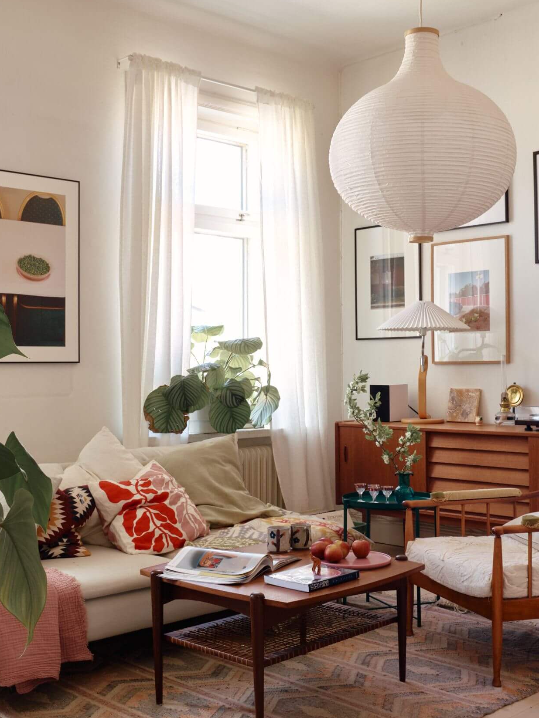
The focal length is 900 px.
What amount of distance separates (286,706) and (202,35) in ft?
13.1

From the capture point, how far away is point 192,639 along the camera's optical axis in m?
3.17

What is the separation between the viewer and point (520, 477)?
15.8 feet

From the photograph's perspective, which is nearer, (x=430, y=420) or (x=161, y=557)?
(x=161, y=557)

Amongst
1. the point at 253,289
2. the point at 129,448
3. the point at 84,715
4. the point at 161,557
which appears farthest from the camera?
the point at 253,289

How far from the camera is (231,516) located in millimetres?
4542

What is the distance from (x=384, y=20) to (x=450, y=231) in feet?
4.52

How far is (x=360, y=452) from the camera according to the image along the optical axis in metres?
5.58

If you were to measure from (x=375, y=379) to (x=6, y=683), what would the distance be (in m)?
3.61

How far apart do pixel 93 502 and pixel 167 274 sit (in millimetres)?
1570

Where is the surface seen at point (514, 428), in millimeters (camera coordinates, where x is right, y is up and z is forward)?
(1368, -386, 4988)

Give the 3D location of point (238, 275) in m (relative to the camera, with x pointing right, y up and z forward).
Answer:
(-0.20, 0.55, 5.89)

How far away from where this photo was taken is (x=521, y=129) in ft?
17.6

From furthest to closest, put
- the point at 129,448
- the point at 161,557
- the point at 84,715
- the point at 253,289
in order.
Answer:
the point at 253,289, the point at 129,448, the point at 161,557, the point at 84,715

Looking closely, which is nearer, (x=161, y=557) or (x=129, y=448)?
(x=161, y=557)

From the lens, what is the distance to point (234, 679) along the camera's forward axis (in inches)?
136

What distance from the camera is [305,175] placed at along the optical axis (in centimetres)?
595

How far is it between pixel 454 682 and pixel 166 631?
4.02 ft

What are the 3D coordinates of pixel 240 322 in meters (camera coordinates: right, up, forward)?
(-0.19, 0.24, 5.89)

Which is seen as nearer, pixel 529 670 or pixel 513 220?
pixel 529 670

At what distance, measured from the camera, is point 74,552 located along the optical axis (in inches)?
151

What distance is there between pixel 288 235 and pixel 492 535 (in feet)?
7.99

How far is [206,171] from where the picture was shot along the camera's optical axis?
5.66 metres
